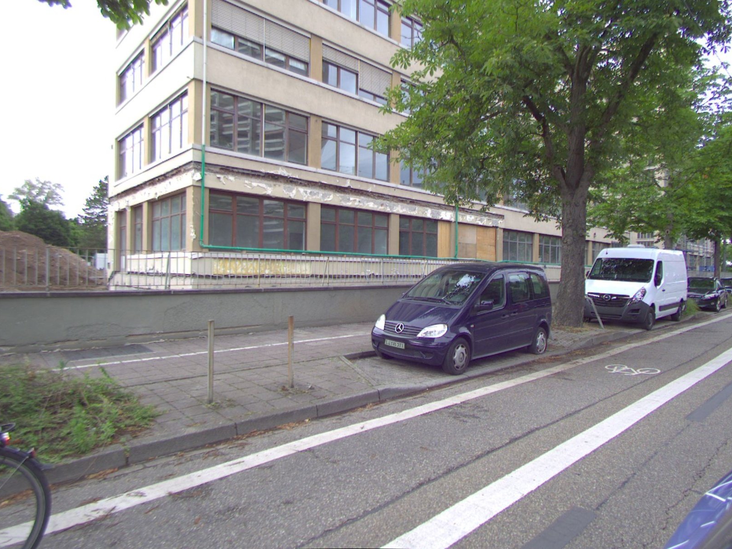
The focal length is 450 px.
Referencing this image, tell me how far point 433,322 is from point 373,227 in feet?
60.5

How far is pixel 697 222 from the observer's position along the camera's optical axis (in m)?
24.2

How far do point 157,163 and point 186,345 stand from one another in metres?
15.5

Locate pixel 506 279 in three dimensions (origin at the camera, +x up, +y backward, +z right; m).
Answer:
(-0.09, -8.37, 2.57)

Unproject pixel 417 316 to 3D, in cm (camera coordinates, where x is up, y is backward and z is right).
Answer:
(-66, -747, 84)

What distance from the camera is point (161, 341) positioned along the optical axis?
28.1ft

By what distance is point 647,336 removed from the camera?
11973 mm

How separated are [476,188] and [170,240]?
16.2m

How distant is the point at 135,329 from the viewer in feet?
27.4

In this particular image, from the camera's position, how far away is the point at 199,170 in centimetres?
1841

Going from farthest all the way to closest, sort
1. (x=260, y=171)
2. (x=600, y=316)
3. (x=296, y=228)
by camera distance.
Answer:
(x=296, y=228)
(x=260, y=171)
(x=600, y=316)

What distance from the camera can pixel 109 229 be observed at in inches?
1074

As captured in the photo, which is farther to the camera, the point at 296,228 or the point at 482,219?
the point at 482,219

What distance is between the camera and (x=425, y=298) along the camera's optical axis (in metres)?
7.96

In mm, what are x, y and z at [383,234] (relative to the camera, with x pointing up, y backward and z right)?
(2278, -27112, 1020)

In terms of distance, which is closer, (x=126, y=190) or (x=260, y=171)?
(x=260, y=171)

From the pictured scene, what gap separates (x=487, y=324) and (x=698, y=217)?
72.8ft

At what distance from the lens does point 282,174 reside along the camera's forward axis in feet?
69.1

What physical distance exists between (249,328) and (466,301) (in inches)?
195

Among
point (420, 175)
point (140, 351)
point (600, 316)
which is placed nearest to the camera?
point (140, 351)

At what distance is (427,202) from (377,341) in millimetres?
21389

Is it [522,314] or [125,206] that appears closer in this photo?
[522,314]

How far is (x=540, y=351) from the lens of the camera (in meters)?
9.20
